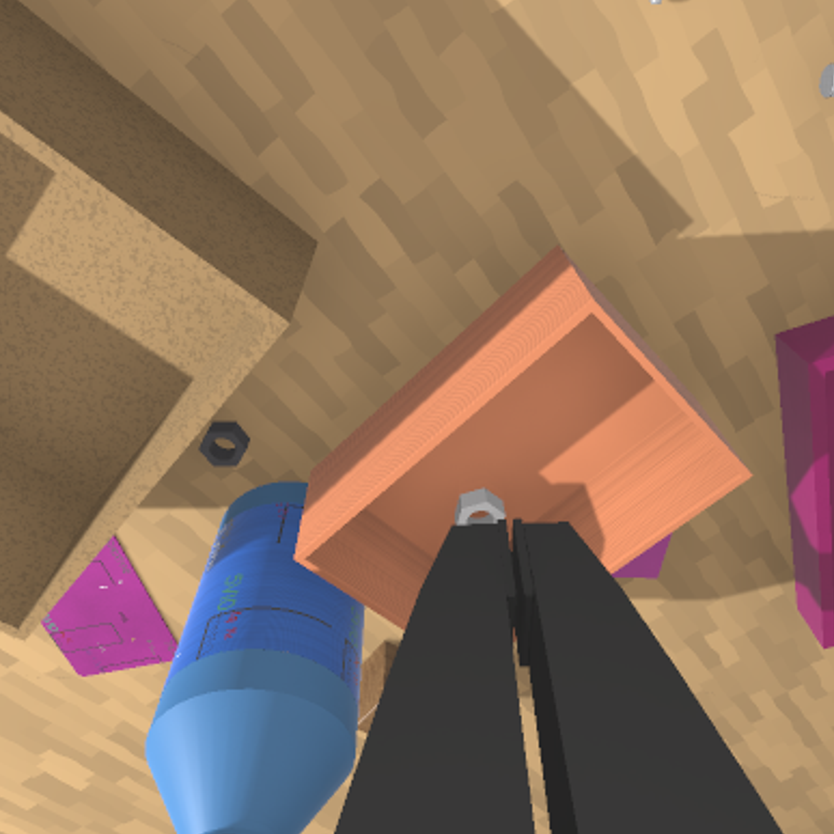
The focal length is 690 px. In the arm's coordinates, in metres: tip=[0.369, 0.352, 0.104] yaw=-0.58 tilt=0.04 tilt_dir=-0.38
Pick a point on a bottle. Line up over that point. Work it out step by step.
Bottle: pixel (253, 718)
Going straight down, the gripper lands at: (450, 258)
Offset right in the image ~ -0.066 m
Offset up in the image ~ -0.100 m
Image right, in the arm's axes = (cos(yaw), sin(yaw)) = (cos(-0.58), sin(-0.58)) = (0.836, -0.548)
Image up, in the arm's axes = (-sin(yaw), cos(yaw)) = (0.548, 0.836)
Move = offset right * image right + offset up * image up = -0.066 * (0.836, -0.548) + (-0.100) * (0.548, 0.836) = (-0.110, -0.047) m
New position = tip + move = (0.369, 0.352) + (-0.110, -0.047) = (0.259, 0.305) m
Length of the move = sqrt((-0.110)**2 + (-0.047)**2) = 0.120 m
Lined up before the move (within 0.02 m)? 0.120 >= 0.02, so no
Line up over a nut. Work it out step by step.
Nut: pixel (479, 503)
Going straight down, the gripper lands at: (450, 258)
Offset right in the image ~ 0.010 m
Offset up in the image ~ -0.101 m
Image right, in the arm's axes = (cos(yaw), sin(yaw)) = (cos(-0.58), sin(-0.58)) = (0.836, -0.548)
Image up, in the arm's axes = (-sin(yaw), cos(yaw)) = (0.548, 0.836)
Move = offset right * image right + offset up * image up = 0.010 * (0.836, -0.548) + (-0.101) * (0.548, 0.836) = (-0.047, -0.090) m
New position = tip + move = (0.369, 0.352) + (-0.047, -0.090) = (0.322, 0.262) m
Length of the move = sqrt((-0.047)**2 + (-0.090)**2) = 0.102 m
Lined up before the move (within 0.02 m)? 0.102 >= 0.02, so no
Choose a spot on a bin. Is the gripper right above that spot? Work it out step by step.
Bin: pixel (520, 447)
Going straight down, the gripper lands at: (450, 258)
Offset right in the image ~ 0.029 m
Offset up in the image ~ -0.080 m
Image right, in the arm's axes = (cos(yaw), sin(yaw)) = (cos(-0.58), sin(-0.58)) = (0.836, -0.548)
Image up, in the arm's axes = (-sin(yaw), cos(yaw)) = (0.548, 0.836)
Move = offset right * image right + offset up * image up = 0.029 * (0.836, -0.548) + (-0.080) * (0.548, 0.836) = (-0.020, -0.083) m
New position = tip + move = (0.369, 0.352) + (-0.020, -0.083) = (0.349, 0.269) m
Length of the move = sqrt((-0.020)**2 + (-0.083)**2) = 0.085 m
Lined up (within 0.02 m)? 0.085 >= 0.02, so no
